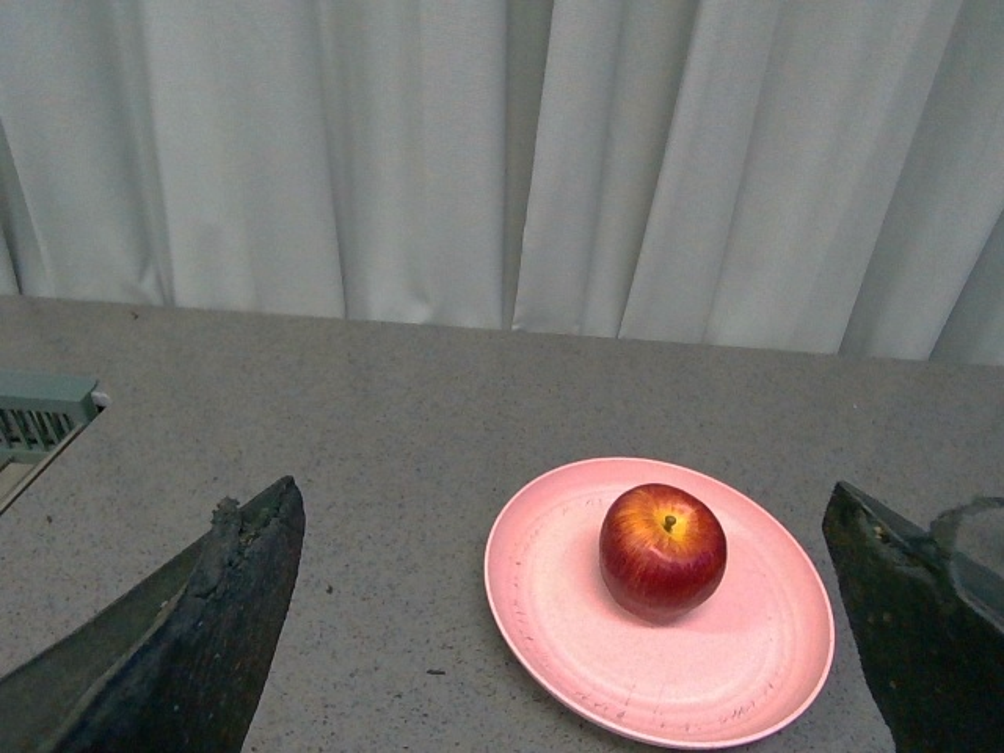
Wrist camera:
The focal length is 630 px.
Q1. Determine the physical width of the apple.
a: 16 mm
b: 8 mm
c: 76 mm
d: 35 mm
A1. c

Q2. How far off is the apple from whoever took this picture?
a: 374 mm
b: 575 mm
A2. a

